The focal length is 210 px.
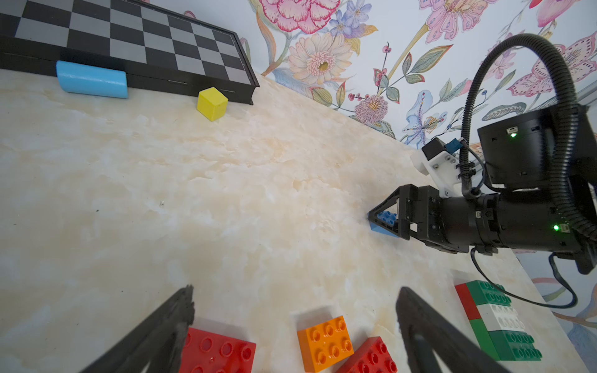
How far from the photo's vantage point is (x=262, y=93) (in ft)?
1.383

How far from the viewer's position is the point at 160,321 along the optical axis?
0.242 ft

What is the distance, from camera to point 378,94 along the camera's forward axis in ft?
1.748

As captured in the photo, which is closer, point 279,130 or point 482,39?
point 279,130

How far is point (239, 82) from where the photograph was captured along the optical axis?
0.337 m

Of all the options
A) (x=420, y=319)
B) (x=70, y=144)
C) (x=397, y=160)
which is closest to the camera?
(x=420, y=319)

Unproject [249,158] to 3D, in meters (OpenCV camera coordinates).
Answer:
(-0.068, -0.032, 0.309)

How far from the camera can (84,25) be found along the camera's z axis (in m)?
0.254

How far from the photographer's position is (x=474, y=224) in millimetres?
219

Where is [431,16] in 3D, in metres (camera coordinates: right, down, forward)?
(0.267, -0.307, 0.412)

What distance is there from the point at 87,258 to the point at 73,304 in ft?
0.103

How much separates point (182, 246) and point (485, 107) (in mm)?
766

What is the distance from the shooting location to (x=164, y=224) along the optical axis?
20.9 cm

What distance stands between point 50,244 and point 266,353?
0.646 feet

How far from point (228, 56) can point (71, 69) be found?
0.206 m

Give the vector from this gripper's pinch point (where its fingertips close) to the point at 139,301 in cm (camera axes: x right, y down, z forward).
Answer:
(-12.8, 4.0, 7.5)

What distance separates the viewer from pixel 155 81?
0.940 feet

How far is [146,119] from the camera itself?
267 millimetres

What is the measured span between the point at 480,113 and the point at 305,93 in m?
0.498

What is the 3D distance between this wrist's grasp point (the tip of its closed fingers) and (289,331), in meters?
0.144

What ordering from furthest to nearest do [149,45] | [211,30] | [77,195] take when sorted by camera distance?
1. [211,30]
2. [149,45]
3. [77,195]

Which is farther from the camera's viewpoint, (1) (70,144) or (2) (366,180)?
(2) (366,180)

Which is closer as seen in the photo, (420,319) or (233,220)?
(420,319)

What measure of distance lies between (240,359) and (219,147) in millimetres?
229

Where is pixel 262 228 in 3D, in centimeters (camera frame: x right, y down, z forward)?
(-4.1, 5.4, 25.6)

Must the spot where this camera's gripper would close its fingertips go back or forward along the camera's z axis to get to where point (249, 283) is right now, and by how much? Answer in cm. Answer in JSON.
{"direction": "forward", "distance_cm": 12.0}

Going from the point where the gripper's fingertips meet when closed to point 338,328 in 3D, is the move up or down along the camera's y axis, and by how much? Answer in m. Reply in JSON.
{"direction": "down", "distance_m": 0.086}
